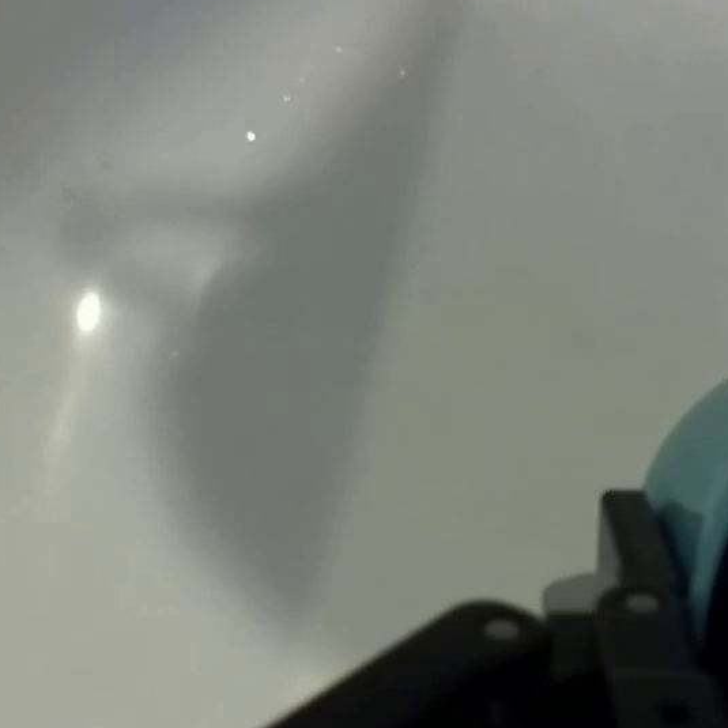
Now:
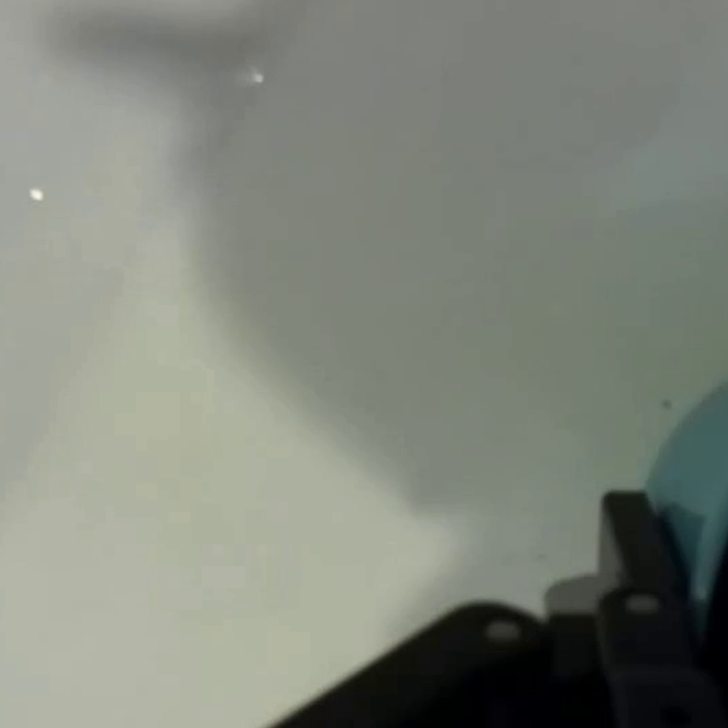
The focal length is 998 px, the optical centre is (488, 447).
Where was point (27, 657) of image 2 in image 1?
hidden
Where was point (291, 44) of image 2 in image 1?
[458, 109]
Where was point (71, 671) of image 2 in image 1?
hidden
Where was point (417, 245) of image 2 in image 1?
[591, 225]
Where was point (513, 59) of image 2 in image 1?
[620, 64]
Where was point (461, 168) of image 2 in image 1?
[606, 156]
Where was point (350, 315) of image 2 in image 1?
[556, 296]
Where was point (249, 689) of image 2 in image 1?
hidden
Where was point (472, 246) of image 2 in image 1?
[633, 212]
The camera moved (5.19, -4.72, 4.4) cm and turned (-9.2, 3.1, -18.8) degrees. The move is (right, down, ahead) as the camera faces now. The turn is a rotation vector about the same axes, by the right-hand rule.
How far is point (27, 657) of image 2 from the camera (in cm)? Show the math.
In image 1: hidden, so can't triangulate
Depth: about 23.3 cm
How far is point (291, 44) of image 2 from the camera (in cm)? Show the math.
In image 1: (458, 109)
Lens distortion: small
With the camera's turn undone = (458, 109) rotated by (9.2, -3.1, 18.8) degrees = (547, -79)
Parallax in x = 547 - 291 = 256 px
Pixels from centre = 547 - 488 = 59 px
Depth = (focal length * move right - pixels from centre * move ahead) / parallax = (998 * 5.19 - 59 * 4.4) / 256 = (5179.62 - 259.6) / 256 = 4920.02 / 256 = 19.2 cm
